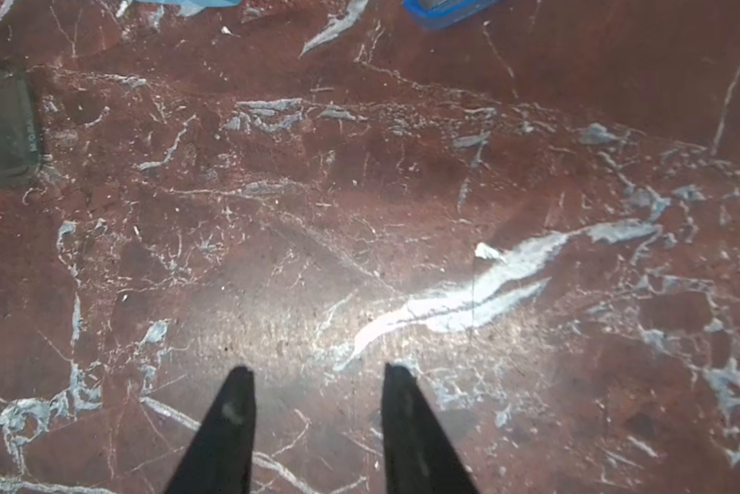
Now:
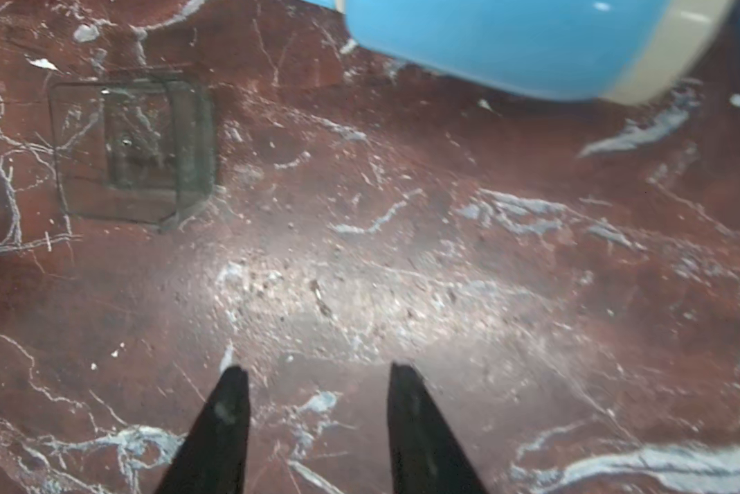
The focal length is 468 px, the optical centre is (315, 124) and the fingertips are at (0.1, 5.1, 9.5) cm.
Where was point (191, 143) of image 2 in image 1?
[18, 122]
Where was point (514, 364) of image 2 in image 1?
[295, 250]
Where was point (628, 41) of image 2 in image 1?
out of view
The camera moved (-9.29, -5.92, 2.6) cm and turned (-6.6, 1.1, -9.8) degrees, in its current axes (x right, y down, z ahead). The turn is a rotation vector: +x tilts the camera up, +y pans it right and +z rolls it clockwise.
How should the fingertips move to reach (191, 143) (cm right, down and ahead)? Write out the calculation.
Match in image 1: (18, 122)
Lens distortion: small
Without the rotation = (18, 122) rotated by (6.6, -1.1, 9.8) degrees = (11, 15)
Shift in x = 11 - 191 = -180 px
Pixels from centre = 11 - 315 = -304 px
Depth = (focal length · move right - pixels from centre · move ahead) / shift = (468 · (-9.29) - (-304) · 2.6) / (-180) = (-4347.72 - (-790.4)) / (-180) = -3557.32 / (-180) = 19.8 cm
Right of the camera = (x - centre x) · depth / focal length = (191 - 315) · 19.8 / 468 = -5.2 cm
Down from the camera = (y - centre y) · depth / focal length = (143 - 124) · 19.8 / 468 = 0.8 cm
From the fingertips = (right, down, depth) - fingertips = (-5.2, 0.8, 19.8) - (0.1, 5.1, 9.5) = (-5.3, -4.3, 10.3) cm
If I closed now, would that point be between the fingertips? no
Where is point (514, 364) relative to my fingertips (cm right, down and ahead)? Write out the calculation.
Match in image 1: (295, 250)
Lens distortion: small
Without the rotation = (295, 250) rotated by (6.6, -1.1, 9.8) degrees = (270, 188)
Shift in x = 270 - 514 = -244 px
Pixels from centre = 270 - 315 = -45 px
Depth = (focal length · move right - pixels from centre · move ahead) / shift = (468 · (-9.29) - (-45) · 2.6) / (-244) = (-4347.72 - (-117)) / (-244) = -4230.72 / (-244) = 17.3 cm
Right of the camera ≈ 7.4 cm
Down from the camera ≈ 8.3 cm
From the fingertips = (right, down, depth) - fingertips = (7.4, 8.3, 17.3) - (0.1, 5.1, 9.5) = (7.3, 3.2, 7.8) cm
If I closed now, would that point be between the fingertips? no
